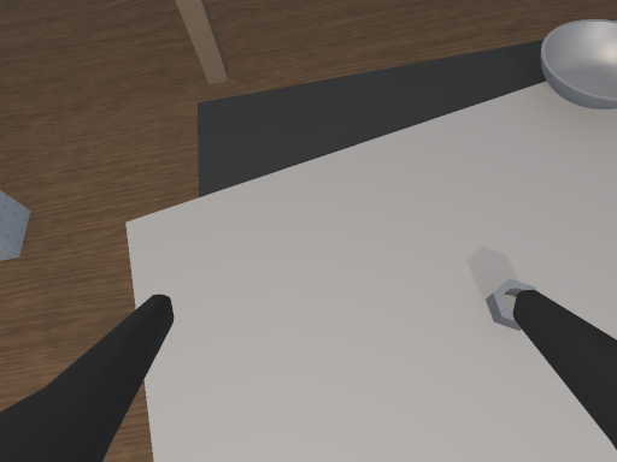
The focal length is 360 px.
How far does the camera sit from the bowl at <582, 63>? about 31.6 cm
How far does the camera sit from the nut at <498, 303>? about 21.9 cm
How far does the camera sit from the spot at <213, 90>? about 152.2 cm
How far does the camera sit from the spot at <609, 175>? about 26.8 cm
How far does the camera sit from the spot at <125, 182>? about 133.6 cm
How far does the camera sit from the spot at <444, 252>? about 25.1 cm
Estimate the camera's range to the spot at <556, 436>. about 19.7 cm
